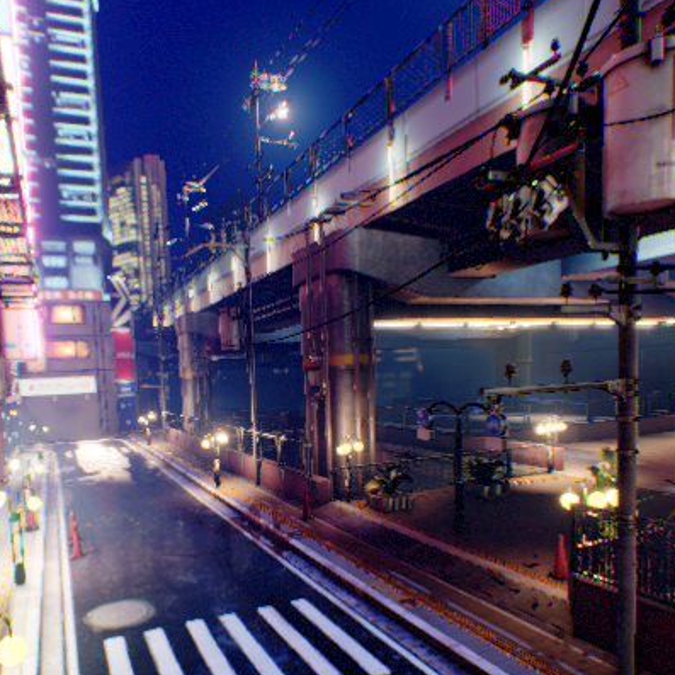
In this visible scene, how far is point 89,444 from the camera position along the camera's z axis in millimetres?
39747

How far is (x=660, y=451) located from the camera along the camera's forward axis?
2734cm

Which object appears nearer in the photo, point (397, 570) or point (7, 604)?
point (7, 604)

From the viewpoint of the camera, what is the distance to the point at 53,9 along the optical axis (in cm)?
7313

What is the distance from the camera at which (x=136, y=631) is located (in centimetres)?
909

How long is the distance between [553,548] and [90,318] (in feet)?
140

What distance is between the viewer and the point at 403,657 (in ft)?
27.7

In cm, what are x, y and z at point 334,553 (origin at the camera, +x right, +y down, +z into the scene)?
(-9, 541, 1304)

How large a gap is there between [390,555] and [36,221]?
7238 cm

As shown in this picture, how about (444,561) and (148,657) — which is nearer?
(148,657)

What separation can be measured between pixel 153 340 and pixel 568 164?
59306 mm

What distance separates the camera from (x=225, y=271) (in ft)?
106

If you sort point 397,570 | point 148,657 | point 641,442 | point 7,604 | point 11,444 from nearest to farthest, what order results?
point 148,657, point 7,604, point 397,570, point 11,444, point 641,442

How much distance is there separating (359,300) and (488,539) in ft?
30.1

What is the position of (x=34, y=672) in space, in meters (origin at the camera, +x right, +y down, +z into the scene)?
(-4.69, 5.20, 7.25)

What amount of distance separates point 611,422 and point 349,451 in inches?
791

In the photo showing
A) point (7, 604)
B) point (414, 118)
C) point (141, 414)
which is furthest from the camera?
point (141, 414)

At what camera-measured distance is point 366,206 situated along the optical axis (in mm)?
18295

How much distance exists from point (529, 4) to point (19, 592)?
16.5 meters

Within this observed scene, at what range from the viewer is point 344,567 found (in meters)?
12.1

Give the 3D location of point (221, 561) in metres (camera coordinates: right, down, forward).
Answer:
(-2.94, 5.74, 12.96)

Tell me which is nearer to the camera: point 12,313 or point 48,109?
point 12,313

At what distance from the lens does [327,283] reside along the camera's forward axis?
64.8ft
